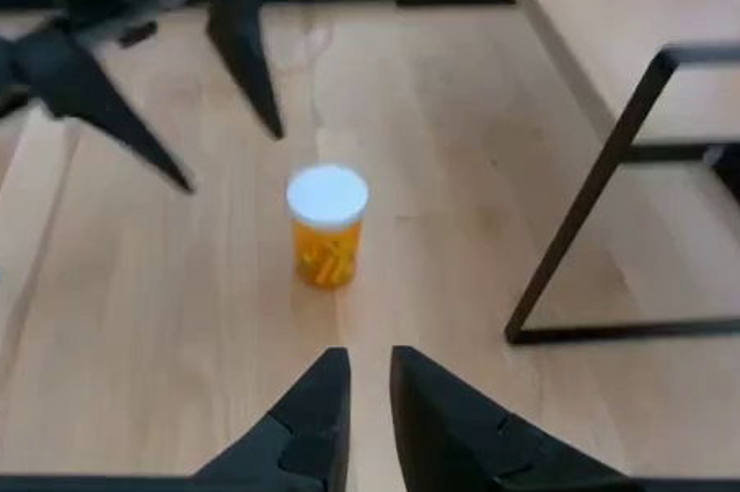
Query: How far should the jaws open to grab the white cap near (326, 193)? (Unit: centimeters) Format: JSON
Result: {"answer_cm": 4.3}
Query: Give me the depth of the white cap near (326, 193). (Unit: centimeters) Format: JSON
Result: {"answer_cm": 29.0}
